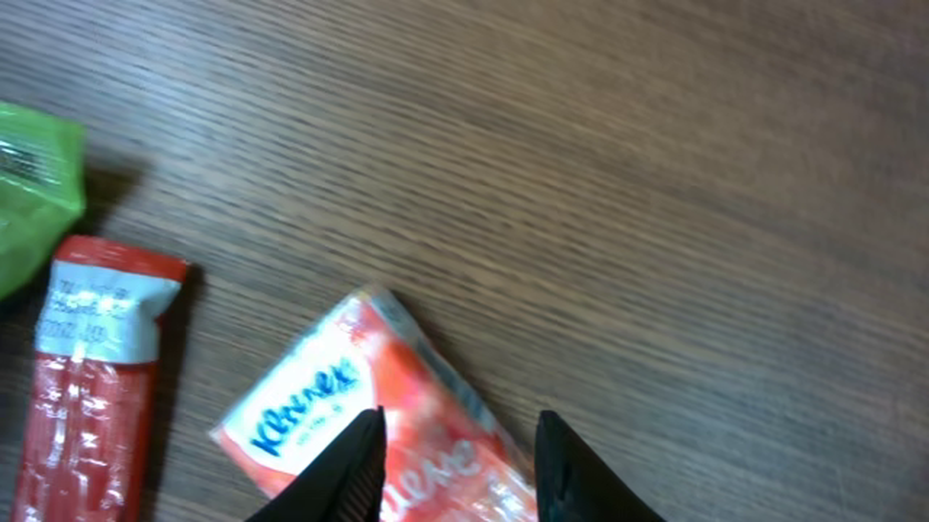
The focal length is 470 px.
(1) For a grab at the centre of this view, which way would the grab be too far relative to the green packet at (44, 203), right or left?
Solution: right
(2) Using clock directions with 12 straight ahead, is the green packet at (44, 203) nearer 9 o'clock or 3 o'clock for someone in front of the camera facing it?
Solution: 3 o'clock
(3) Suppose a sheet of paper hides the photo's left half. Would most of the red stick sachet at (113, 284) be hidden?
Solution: yes
